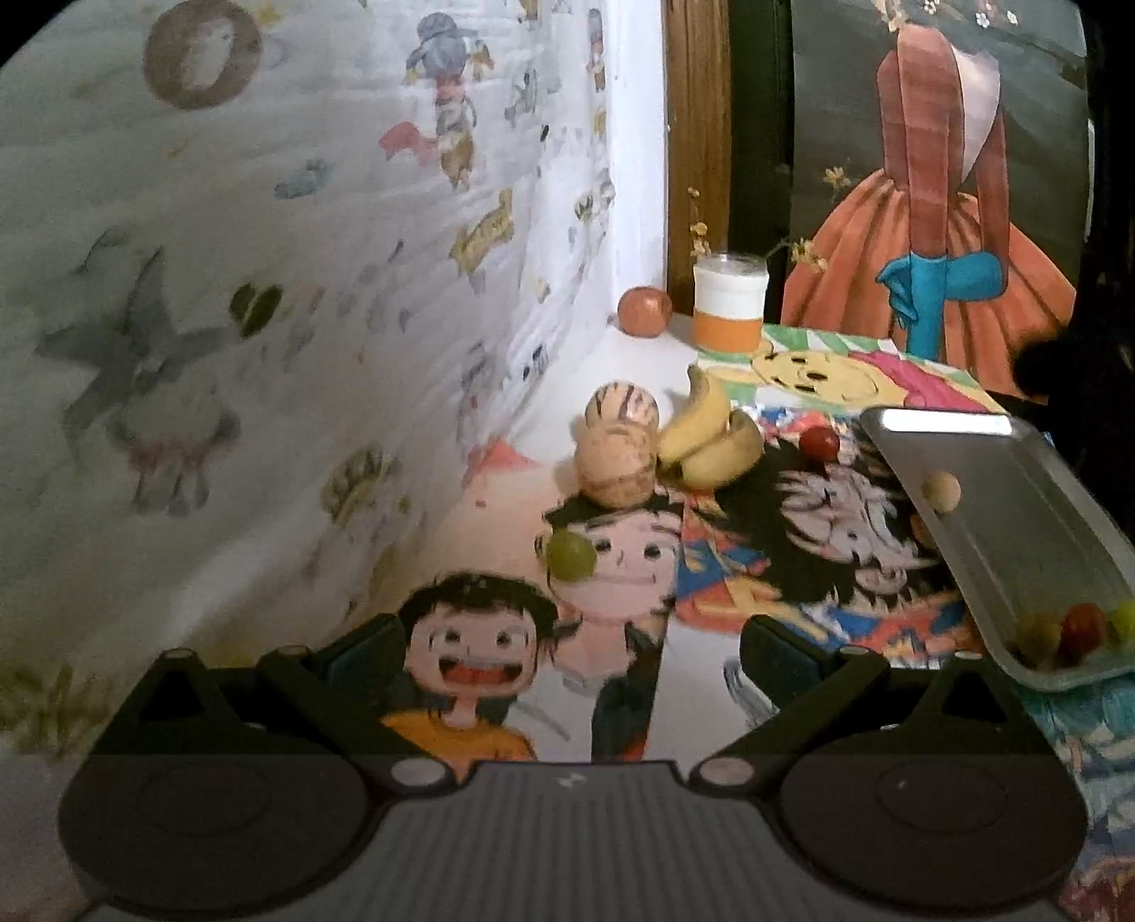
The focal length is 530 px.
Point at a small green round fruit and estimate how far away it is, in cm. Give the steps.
Position in the image: (569, 555)
Opposite edges: (544, 548), (594, 565)
Apparent size = sqrt((594 - 544)^2 + (565 - 548)^2) = 53 px
Real size ≈ 2.7 cm
Depth = focal length * real size / apparent size = 530 * 2.7 / 53 = 27.0 cm
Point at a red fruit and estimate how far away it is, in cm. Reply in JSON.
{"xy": [821, 440], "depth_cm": 35.2}
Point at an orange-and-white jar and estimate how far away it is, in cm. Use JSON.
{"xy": [731, 286], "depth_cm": 50.6}
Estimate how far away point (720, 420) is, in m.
0.357
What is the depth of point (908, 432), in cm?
39.1
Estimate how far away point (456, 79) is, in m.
0.172
